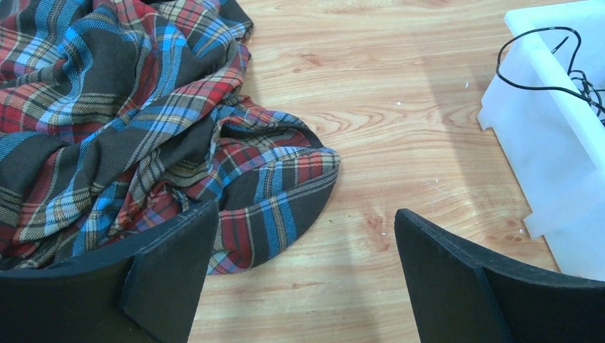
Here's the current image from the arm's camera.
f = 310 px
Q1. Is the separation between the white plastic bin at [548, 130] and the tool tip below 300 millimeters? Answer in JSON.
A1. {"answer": true}

